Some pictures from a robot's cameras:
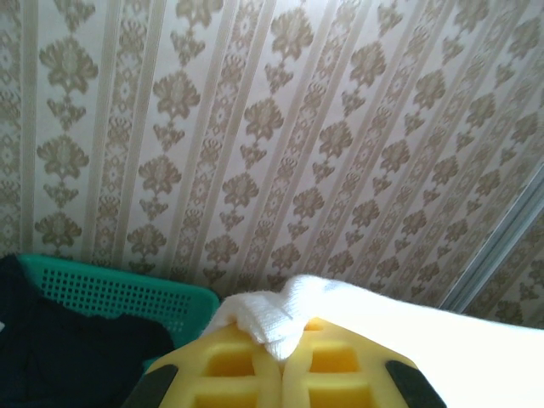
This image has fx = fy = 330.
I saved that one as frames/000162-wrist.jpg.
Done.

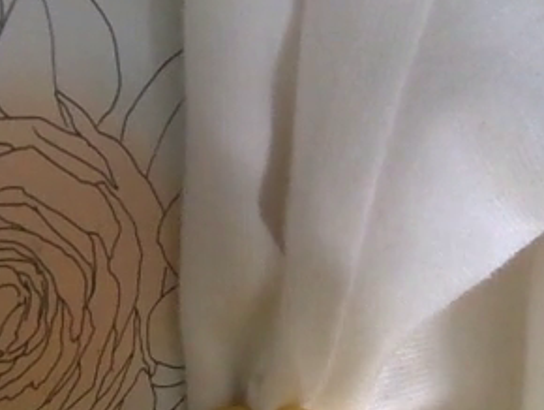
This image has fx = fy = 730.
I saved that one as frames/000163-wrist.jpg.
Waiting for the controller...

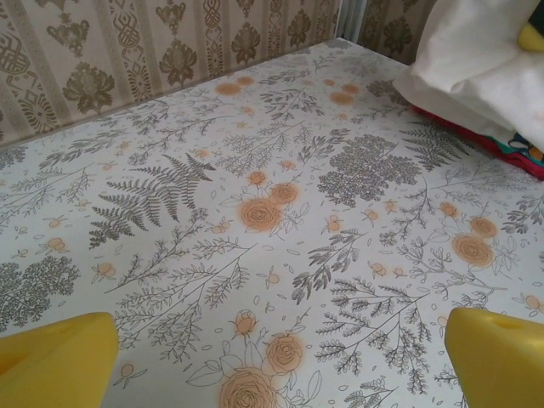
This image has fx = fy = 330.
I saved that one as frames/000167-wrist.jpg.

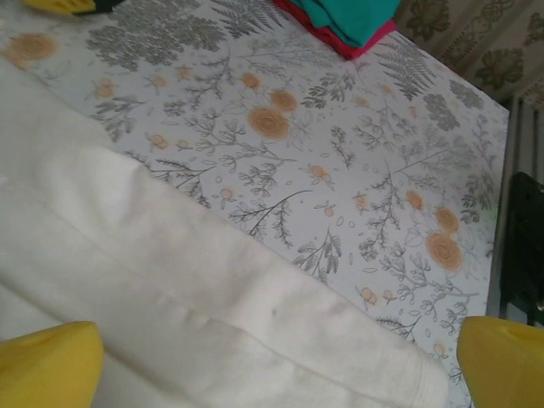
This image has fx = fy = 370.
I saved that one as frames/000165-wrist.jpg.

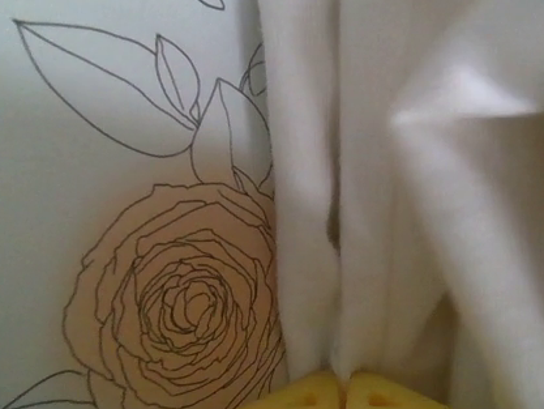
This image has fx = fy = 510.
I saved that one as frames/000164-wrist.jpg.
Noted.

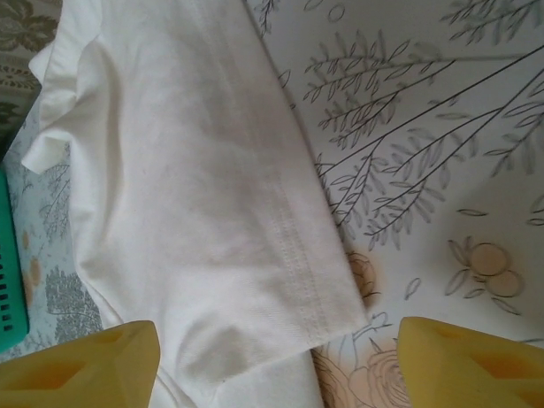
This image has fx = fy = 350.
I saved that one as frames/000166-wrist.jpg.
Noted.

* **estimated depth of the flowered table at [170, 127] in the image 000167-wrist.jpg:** 44.1 cm.
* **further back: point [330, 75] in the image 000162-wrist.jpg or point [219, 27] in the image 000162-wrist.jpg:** Point [330, 75] in the image 000162-wrist.jpg.
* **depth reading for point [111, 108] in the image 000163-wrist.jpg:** 8.0 cm.
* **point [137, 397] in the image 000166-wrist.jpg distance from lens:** 8.2 cm.
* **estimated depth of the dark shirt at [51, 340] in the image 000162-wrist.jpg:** 50.4 cm.
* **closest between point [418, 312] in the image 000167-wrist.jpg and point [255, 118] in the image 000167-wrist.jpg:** Point [418, 312] in the image 000167-wrist.jpg.
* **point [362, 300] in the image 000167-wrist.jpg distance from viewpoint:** 28.7 cm.
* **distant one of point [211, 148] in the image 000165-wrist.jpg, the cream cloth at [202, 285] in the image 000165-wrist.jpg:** Point [211, 148] in the image 000165-wrist.jpg.
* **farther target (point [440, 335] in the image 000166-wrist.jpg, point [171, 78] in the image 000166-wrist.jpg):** Point [171, 78] in the image 000166-wrist.jpg.
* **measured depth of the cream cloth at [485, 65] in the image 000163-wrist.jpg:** 10.2 cm.
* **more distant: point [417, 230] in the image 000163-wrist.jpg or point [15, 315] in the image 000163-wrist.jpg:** Point [417, 230] in the image 000163-wrist.jpg.
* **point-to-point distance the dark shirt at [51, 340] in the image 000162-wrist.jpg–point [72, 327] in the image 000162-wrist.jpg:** 4.3 cm.
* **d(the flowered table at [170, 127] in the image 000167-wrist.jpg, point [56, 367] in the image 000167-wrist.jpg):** 40.6 cm.
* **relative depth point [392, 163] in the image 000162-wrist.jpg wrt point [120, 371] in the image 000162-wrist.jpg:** 15.6 cm.
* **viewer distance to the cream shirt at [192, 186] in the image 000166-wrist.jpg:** 15.4 cm.
